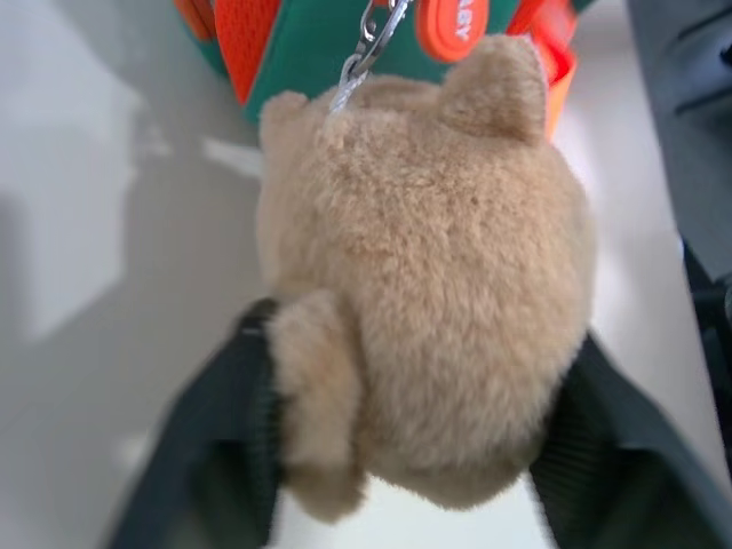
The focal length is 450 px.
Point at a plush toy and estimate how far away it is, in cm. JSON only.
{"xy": [424, 286], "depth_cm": 6.6}
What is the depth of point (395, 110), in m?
0.09
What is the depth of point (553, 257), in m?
0.07
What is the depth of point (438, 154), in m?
0.08
